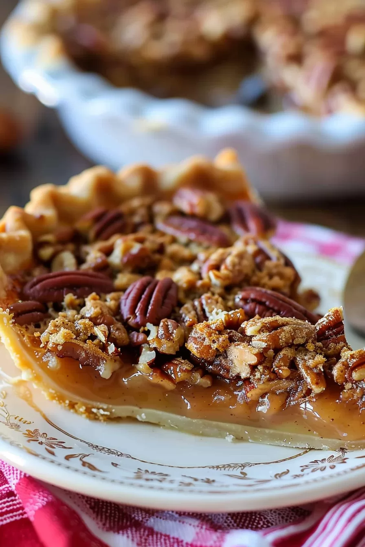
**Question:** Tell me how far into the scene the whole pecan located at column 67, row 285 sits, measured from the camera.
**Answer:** About 31.0 cm

